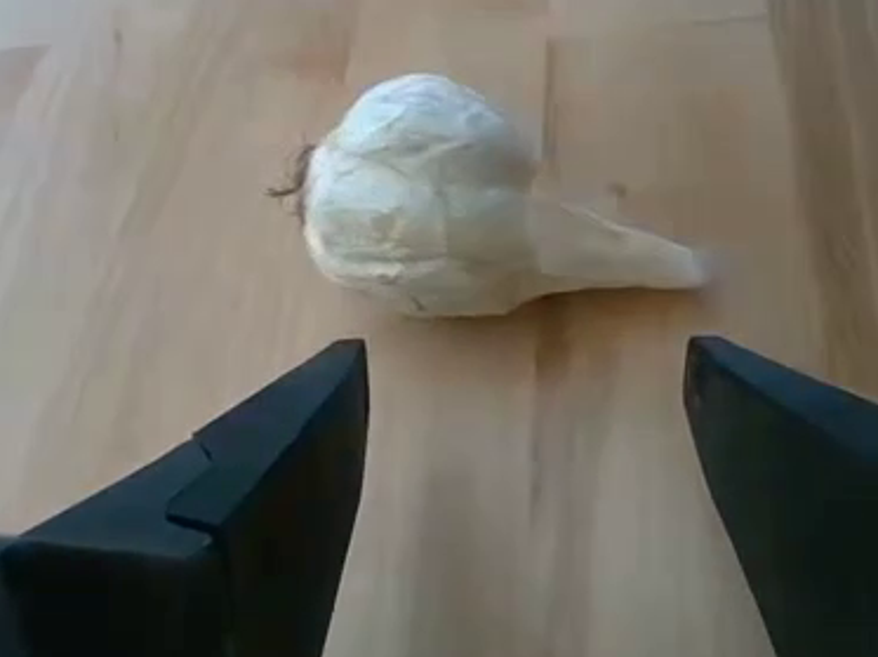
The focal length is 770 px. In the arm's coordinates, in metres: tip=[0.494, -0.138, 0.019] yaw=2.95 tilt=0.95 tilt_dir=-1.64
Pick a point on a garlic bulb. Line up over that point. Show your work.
Garlic bulb: at (434, 234)
Going straight down, the gripper lands at: (537, 434)
Error right in the picture ~ -0.011 m
Error up in the picture ~ 0.022 m
Picture right, in the arm's axes = (cos(yaw), sin(yaw)) = (cos(2.95), sin(2.95)) = (-0.982, 0.190)
Picture up, in the arm's axes = (-sin(yaw), cos(yaw)) = (-0.190, -0.982)
Move = error right * picture right + error up * picture up = -0.011 * (-0.982, 0.190) + 0.022 * (-0.190, -0.982) = (0.007, -0.024) m
New position = tip + move = (0.494, -0.138) + (0.007, -0.024) = (0.501, -0.162) m
Length of the move = sqrt(0.007**2 + (-0.024)**2) = 0.025 m
Lined up before the move (within 0.02 m)? 0.025 >= 0.02, so no
